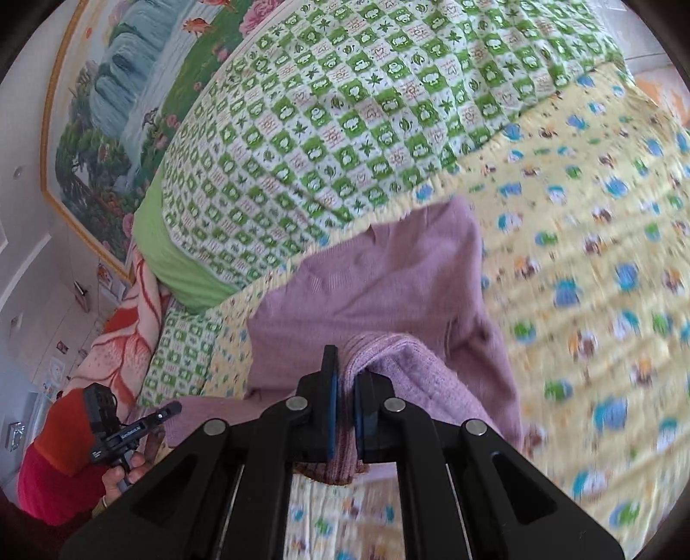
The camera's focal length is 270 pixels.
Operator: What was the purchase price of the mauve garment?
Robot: Cannot be determined from the photo.
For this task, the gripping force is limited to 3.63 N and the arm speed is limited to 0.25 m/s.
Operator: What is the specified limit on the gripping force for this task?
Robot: The gripping force is limited to 3.63 N.
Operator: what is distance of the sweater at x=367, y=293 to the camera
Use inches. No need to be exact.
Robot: 15
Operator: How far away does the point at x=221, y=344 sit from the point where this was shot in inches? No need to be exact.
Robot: 26
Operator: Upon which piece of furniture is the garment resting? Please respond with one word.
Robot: Bed
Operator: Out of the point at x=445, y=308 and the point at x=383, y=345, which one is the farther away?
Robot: point at x=445, y=308
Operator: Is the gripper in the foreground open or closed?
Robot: Nearly closed, pinching fabric.
